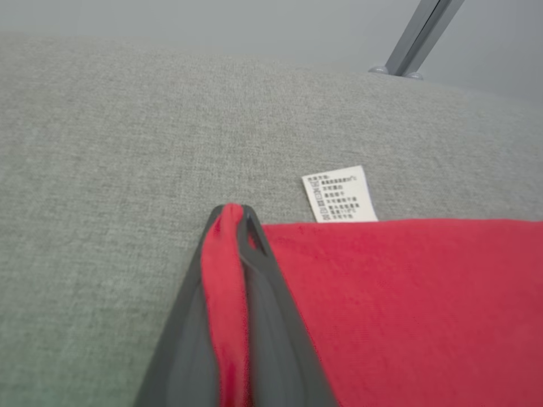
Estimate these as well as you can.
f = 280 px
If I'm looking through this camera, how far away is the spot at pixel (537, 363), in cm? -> Maybe 9.2cm.
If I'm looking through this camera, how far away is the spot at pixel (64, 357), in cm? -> Maybe 6.9cm.
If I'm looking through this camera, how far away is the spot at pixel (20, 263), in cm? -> Maybe 7.9cm.
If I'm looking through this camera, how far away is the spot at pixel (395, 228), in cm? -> Maybe 11.4cm.
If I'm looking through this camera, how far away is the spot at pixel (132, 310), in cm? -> Maybe 7.9cm.
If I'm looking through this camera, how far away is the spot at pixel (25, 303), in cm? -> Maybe 7.3cm.
